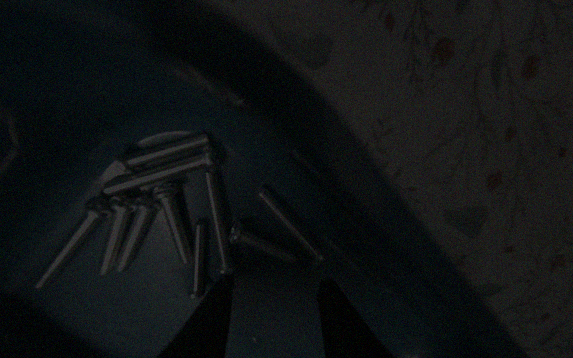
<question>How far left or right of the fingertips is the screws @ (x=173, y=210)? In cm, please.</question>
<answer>My estimate is 4.4 cm to the left.</answer>
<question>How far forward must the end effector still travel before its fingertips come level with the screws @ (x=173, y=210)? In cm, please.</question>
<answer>Around 0.5 cm forward.</answer>
